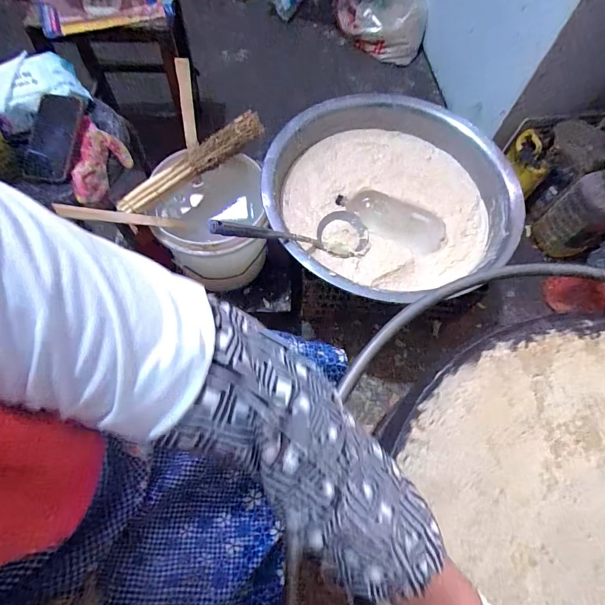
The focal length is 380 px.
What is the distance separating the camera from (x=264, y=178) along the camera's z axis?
0.805 meters

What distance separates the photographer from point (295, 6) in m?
1.620

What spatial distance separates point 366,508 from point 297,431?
75 mm

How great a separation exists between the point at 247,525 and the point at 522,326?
46.4cm

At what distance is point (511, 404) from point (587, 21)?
1005 mm

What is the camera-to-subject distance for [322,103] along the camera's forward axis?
0.869 metres

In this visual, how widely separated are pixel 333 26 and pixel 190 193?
1294 millimetres

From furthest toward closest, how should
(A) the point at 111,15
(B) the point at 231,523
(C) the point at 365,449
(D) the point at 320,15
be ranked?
(D) the point at 320,15, (A) the point at 111,15, (B) the point at 231,523, (C) the point at 365,449

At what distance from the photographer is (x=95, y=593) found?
408 mm

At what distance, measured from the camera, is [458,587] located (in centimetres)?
30.2

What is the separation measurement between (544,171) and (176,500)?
1.239 m

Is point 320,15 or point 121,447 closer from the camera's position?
point 121,447

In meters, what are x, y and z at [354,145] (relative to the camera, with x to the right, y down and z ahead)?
(0.123, -0.374, 0.895)

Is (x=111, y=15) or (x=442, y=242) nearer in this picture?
(x=442, y=242)

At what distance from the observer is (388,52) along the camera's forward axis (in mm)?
1481

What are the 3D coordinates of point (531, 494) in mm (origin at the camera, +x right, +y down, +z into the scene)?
(258, 216, 422)

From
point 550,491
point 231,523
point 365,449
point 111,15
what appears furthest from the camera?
point 111,15

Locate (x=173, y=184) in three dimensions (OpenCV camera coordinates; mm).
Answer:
(-256, -234, 745)

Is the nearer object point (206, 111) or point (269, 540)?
point (269, 540)

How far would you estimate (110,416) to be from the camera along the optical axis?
0.673 feet

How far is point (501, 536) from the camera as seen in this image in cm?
40.6

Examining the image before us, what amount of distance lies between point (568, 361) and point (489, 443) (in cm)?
15.8

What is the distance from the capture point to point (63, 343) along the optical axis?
16.8 centimetres
